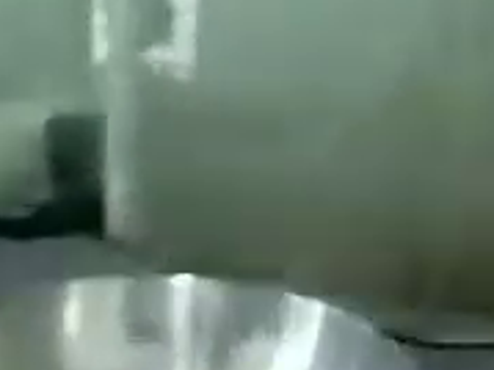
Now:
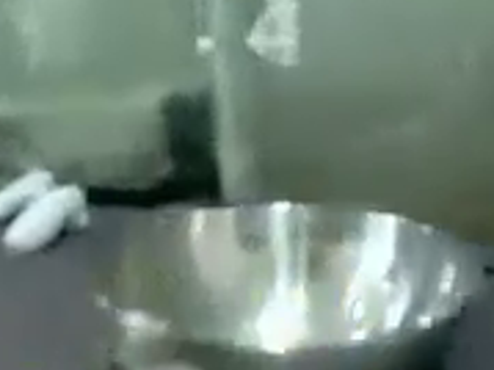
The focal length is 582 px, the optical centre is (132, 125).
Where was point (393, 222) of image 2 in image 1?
[318, 314]
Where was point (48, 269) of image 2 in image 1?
out of view
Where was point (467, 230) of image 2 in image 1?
[377, 285]
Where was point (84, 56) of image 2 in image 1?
out of view
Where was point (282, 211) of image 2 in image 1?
[183, 288]
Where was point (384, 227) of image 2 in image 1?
[307, 322]
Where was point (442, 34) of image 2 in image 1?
[362, 75]
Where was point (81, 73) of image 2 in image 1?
out of view
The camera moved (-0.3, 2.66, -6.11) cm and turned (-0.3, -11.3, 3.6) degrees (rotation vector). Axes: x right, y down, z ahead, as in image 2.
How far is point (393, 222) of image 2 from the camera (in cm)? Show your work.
In image 1: (318, 314)
Lens distortion: too large to triangulate
Depth ≈ 31.9 cm
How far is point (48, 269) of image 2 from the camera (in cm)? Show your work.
In image 1: out of view, so can't triangulate
Depth ≈ 52.5 cm
